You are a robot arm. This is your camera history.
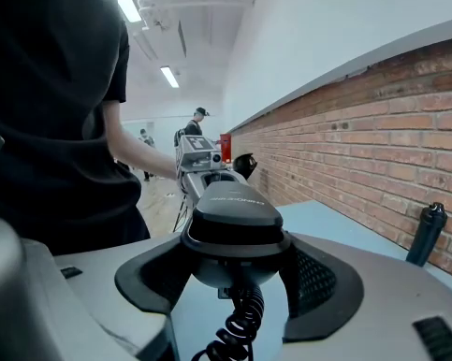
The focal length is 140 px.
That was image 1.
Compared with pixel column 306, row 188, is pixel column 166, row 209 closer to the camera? No
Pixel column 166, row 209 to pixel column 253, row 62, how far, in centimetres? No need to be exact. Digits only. 277
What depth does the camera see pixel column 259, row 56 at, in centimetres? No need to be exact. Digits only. 103
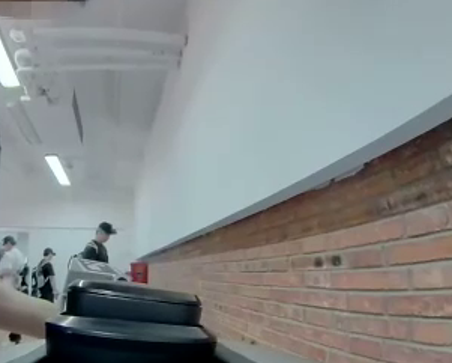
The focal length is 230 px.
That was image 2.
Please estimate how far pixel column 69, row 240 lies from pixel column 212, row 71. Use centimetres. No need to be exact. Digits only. 409
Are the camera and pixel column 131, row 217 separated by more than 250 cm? Yes
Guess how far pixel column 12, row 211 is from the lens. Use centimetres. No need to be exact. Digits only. 314
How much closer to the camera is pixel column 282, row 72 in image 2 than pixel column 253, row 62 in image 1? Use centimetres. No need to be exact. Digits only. 43
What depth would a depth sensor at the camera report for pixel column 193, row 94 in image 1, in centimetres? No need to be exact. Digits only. 404
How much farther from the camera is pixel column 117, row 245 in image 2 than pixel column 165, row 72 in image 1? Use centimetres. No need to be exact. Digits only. 135
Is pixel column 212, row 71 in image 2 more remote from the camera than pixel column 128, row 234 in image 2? No
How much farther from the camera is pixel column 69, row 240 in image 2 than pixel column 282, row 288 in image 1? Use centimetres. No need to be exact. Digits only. 327
